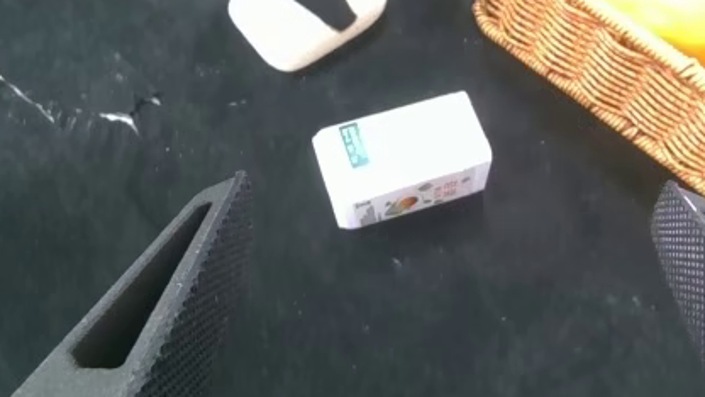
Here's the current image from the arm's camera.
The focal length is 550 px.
the spot at (182, 126) distance to camera = 32 cm
the spot at (7, 251) range from camera = 30 cm
the spot at (77, 70) camera range = 34 cm
the spot at (288, 379) depth = 26 cm
